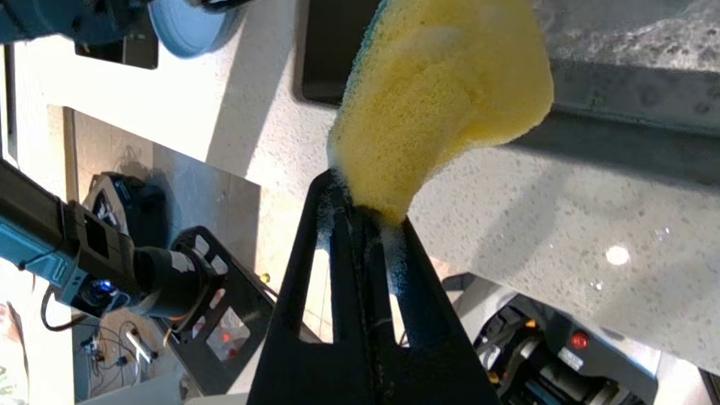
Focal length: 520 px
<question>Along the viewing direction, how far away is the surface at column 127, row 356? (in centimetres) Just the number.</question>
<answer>313.2</answer>
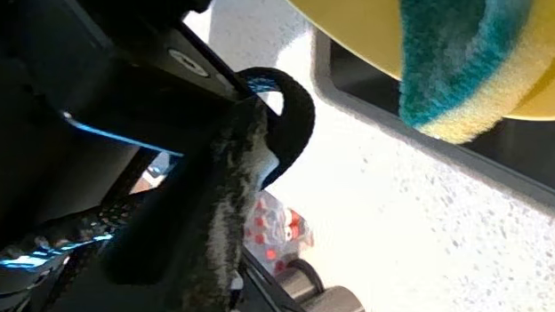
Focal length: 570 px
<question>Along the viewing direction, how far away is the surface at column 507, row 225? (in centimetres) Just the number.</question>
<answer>26.7</answer>
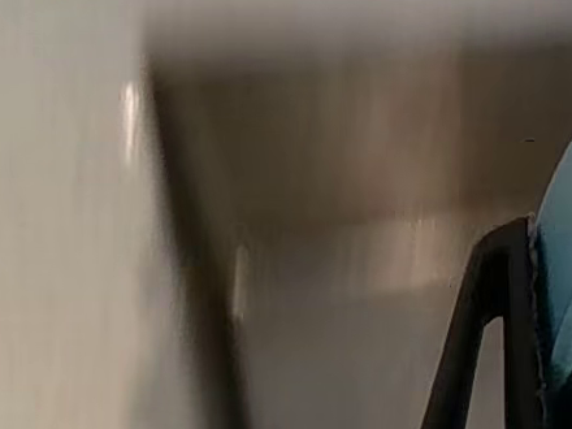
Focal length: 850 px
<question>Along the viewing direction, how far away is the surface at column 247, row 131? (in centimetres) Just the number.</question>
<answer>38.3</answer>
